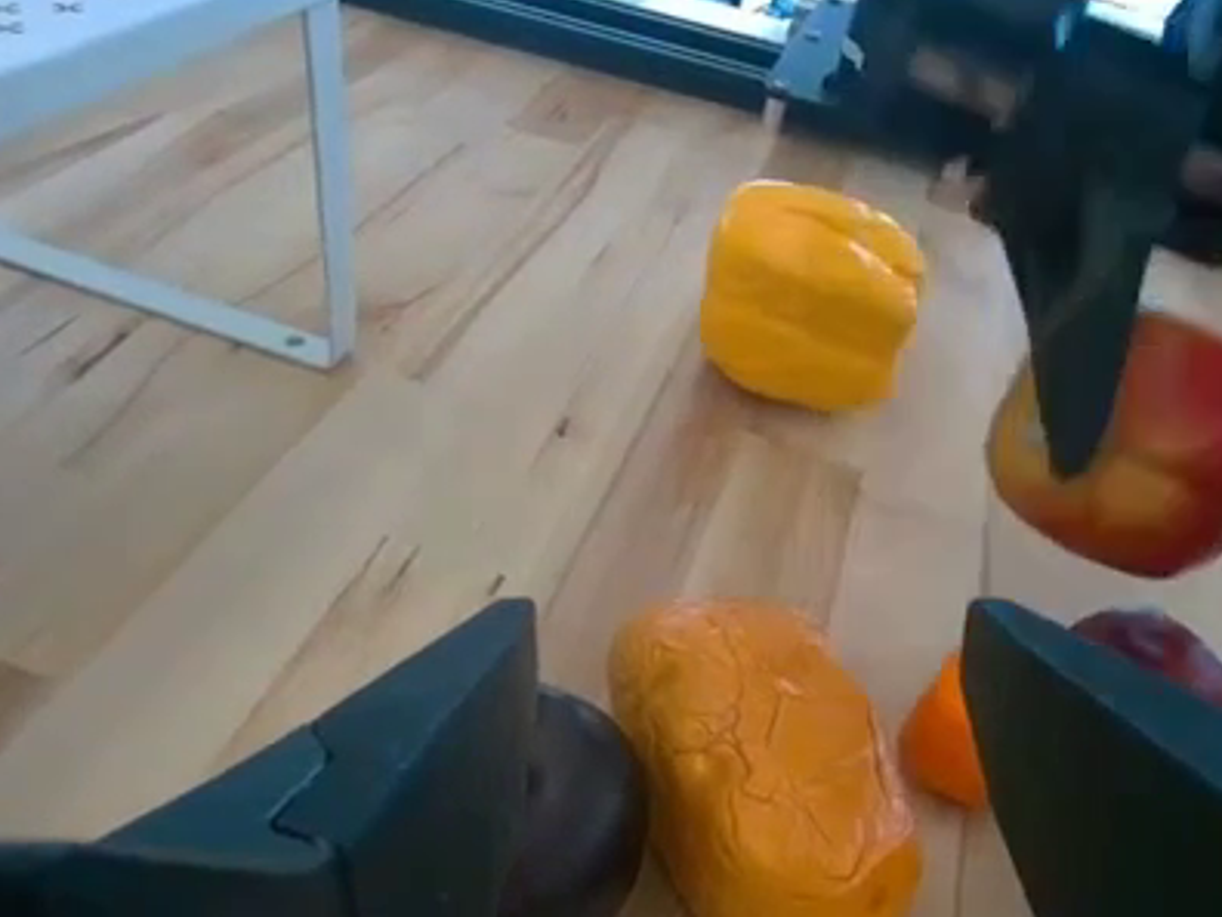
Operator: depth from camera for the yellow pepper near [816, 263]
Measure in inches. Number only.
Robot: 13.2
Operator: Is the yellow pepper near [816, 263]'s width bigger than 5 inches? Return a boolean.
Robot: false
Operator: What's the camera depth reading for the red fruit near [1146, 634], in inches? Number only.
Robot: 10.0
